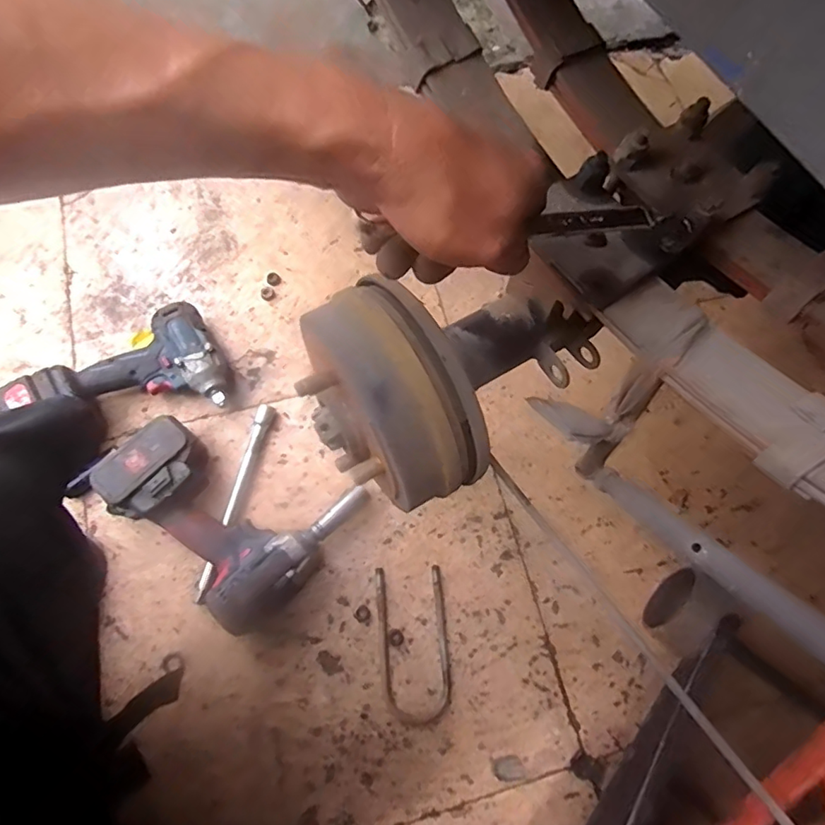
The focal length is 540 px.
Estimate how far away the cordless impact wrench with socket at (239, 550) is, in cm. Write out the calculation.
Edge pixels: (153, 419), (309, 579)
True span ~ 26.0 cm
Apparent span = sqrt((309 - 153)**2 + (579 - 419)**2) = 223 px
Depth = focal length * true span / apparent span = 540 * 26.0 / 223 = 63.0 cm
